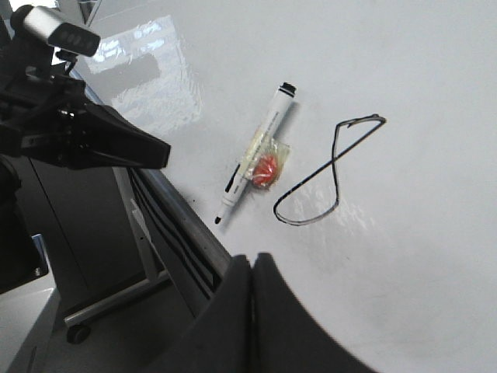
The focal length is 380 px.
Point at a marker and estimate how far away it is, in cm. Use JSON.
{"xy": [282, 100], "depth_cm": 31.1}
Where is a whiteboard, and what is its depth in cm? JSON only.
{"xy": [394, 272], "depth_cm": 24.0}
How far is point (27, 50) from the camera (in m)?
0.30
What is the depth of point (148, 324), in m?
1.25
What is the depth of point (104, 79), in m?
0.66
